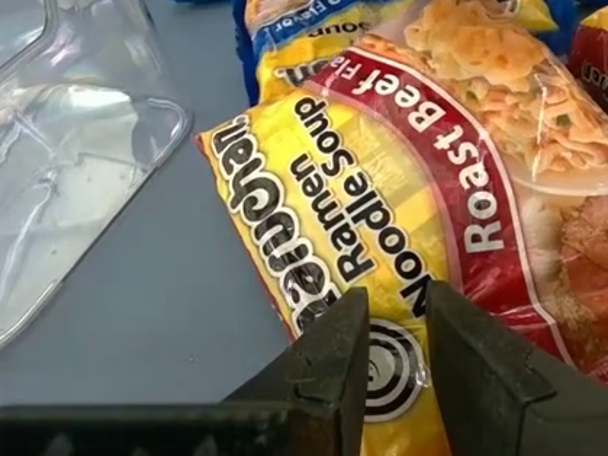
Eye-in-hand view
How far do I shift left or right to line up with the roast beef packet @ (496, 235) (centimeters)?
right 2.2
